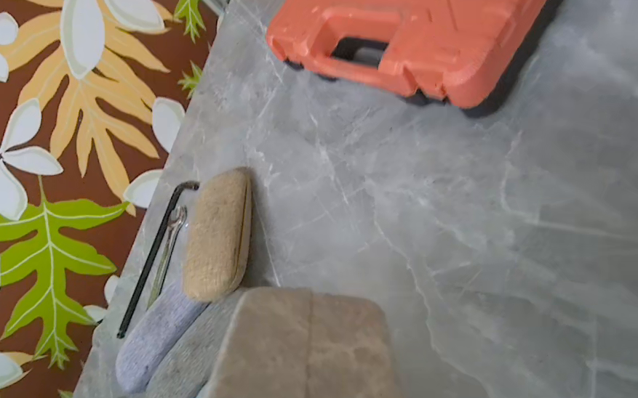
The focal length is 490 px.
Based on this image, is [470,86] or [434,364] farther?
[470,86]

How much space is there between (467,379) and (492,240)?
9.3cm

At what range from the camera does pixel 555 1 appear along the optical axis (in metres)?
0.401

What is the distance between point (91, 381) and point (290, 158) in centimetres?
36.8

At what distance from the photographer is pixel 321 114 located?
524mm

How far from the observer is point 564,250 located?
1.084 ft

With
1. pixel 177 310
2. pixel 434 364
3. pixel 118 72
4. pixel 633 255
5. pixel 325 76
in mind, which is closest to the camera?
pixel 633 255

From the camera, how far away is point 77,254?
65.2cm

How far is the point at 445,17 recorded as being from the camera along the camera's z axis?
395 mm

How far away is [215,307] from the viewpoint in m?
0.451

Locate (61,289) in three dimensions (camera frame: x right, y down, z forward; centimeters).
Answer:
(-35.7, 11.7, 63.5)

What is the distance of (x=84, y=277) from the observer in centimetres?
66.0

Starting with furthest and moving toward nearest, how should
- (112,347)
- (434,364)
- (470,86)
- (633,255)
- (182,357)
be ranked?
(112,347) > (182,357) > (470,86) > (434,364) > (633,255)

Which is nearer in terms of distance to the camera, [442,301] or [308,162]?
[442,301]

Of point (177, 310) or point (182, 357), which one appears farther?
point (177, 310)

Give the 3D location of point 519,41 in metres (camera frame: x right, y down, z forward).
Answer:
(0.141, -0.102, 0.379)

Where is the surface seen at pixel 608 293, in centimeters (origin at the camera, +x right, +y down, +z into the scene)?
(17.0, 5.4, 30.6)

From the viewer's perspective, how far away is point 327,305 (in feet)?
0.337

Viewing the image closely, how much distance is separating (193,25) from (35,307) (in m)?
0.460

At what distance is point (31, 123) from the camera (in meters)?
0.602

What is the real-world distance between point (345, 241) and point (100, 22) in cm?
47.6

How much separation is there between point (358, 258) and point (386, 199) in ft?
0.175

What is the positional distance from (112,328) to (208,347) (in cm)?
23.7
